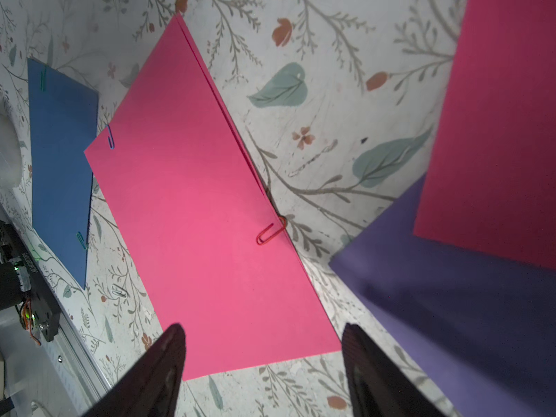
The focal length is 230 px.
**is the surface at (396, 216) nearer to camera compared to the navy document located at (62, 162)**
Yes

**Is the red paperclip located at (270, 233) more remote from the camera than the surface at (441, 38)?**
Yes

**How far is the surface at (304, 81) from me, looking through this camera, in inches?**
Around 4.5 inches

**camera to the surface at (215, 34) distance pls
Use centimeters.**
Around 13.2 centimeters

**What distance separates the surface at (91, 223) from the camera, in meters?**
Around 0.235 meters

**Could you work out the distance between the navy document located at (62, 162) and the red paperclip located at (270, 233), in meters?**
Around 0.267 meters

